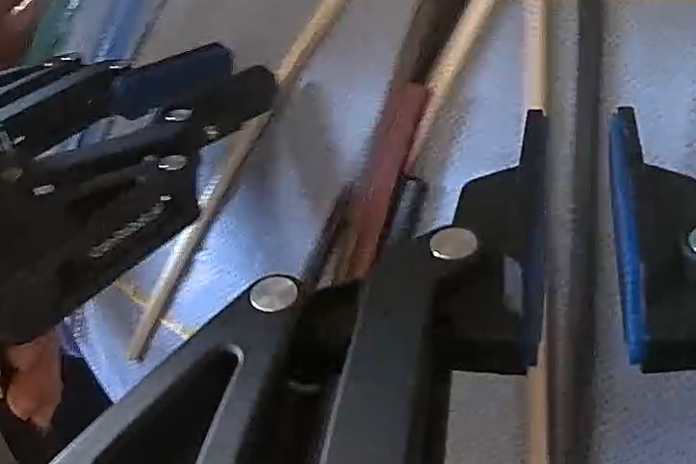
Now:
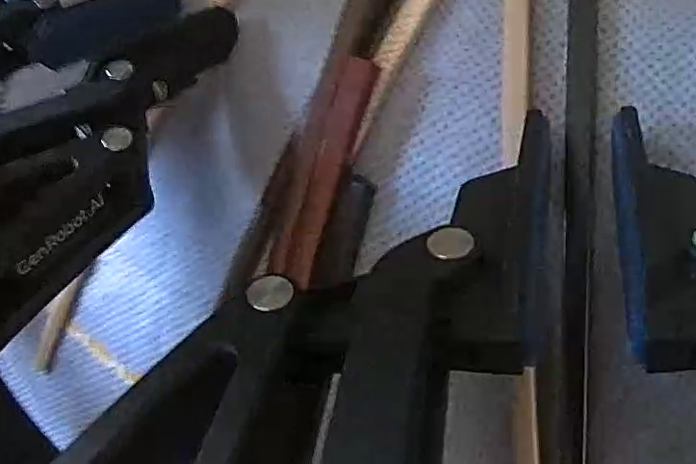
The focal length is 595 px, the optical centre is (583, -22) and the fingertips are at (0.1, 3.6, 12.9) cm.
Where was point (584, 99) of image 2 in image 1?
[590, 117]
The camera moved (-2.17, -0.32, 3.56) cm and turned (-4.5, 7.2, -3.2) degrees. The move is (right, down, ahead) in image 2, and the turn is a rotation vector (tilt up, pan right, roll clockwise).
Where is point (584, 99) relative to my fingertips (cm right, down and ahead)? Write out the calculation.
Match in image 1: (590, 117)
Lens distortion: small
With the camera's turn undone = (590, 117) rotated by (4.5, -7.2, 3.2) degrees = (509, 67)
Shift in x = 509 - 584 = -75 px
Pixels from centre = 509 - 583 = -74 px
Depth = (focal length · move right - pixels from centre · move ahead) / shift = (595 · (-2.17) - (-74) · 3.56) / (-75) = (-1291.15 - (-263.44)) / (-75) = -1027.71 / (-75) = 13.7 cm
Right of the camera = (x - centre x) · depth / focal length = (584 - 583) · 13.7 / 595 = 0.0 cm
Down from the camera = (y - centre y) · depth / focal length = (99 - (-22)) · 13.7 / 595 = 2.8 cm
From the fingertips = (right, down, depth) - fingertips = (0.0, 2.8, 13.7) - (0.1, 3.6, 12.9) = (-0.1, -0.8, 0.8) cm
Between the fingers? maybe
